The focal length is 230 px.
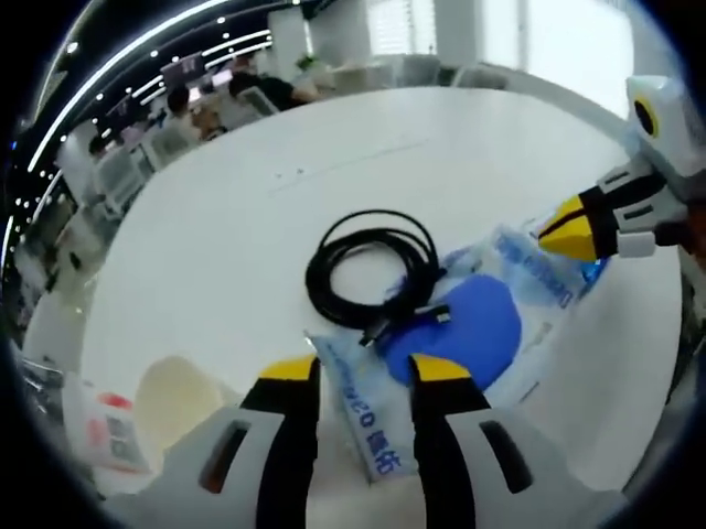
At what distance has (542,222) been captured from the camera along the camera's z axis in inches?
8.63

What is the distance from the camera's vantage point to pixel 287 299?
0.191 metres

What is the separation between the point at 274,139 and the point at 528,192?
536 mm

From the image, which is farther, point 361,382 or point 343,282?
point 343,282

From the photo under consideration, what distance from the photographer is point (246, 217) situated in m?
0.277

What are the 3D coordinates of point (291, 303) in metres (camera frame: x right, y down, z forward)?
(-0.059, 0.037, 0.188)

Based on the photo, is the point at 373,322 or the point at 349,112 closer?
the point at 373,322

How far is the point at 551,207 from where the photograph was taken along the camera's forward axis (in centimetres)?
23.5

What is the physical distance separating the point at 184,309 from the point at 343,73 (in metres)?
3.186

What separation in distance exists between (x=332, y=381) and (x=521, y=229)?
238 mm

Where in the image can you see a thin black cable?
(371, 273)

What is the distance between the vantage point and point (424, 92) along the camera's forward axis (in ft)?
2.476

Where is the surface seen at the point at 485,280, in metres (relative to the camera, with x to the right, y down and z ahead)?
(0.100, 0.017, 0.170)

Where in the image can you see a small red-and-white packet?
(110,430)

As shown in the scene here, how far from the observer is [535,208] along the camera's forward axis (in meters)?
0.235

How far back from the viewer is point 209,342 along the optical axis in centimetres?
16.7

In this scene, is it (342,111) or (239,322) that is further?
(342,111)

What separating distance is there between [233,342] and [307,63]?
11.326 ft

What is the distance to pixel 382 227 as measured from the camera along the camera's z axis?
0.236 metres

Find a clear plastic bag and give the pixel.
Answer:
(375, 424)
